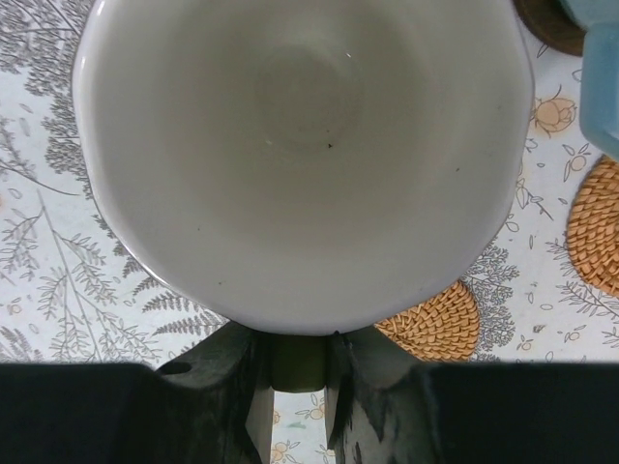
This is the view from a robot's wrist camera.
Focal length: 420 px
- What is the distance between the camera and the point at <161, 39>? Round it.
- 8 cm.
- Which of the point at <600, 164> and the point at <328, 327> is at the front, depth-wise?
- The point at <328, 327>.
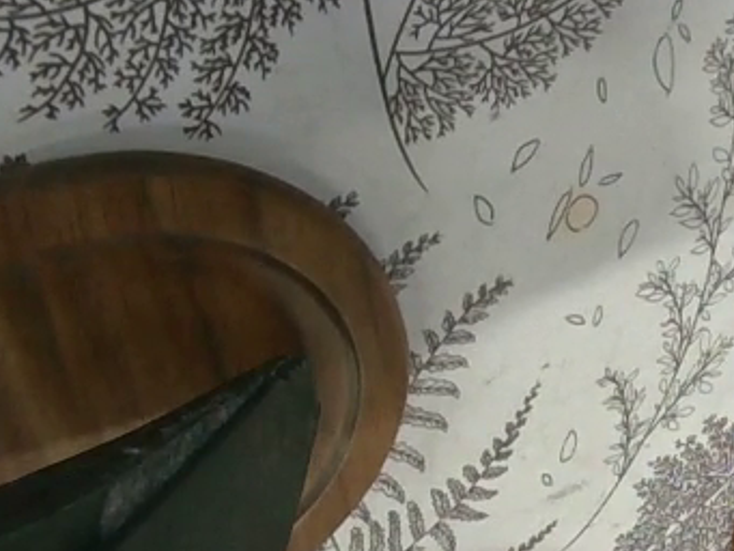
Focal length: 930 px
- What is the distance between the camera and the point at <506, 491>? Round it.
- 20 cm.
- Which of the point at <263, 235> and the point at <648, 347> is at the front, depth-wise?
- The point at <263, 235>.
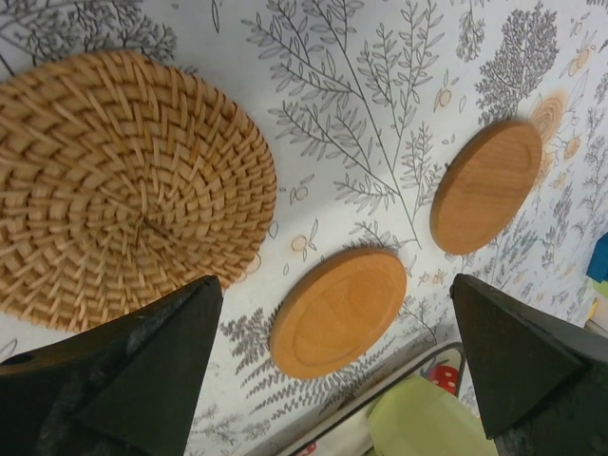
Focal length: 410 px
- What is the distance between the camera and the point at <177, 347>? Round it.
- 11 cm.
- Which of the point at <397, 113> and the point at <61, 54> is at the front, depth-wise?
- The point at <61, 54>.
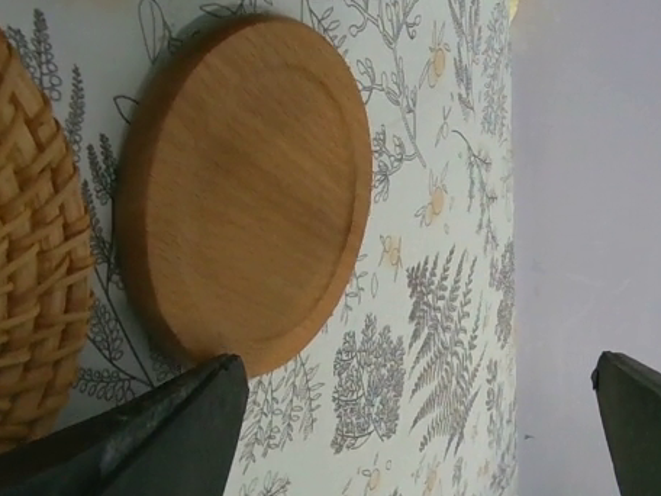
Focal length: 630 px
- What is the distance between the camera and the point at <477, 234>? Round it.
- 33 cm.
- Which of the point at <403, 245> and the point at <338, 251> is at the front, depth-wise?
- The point at <338, 251>.
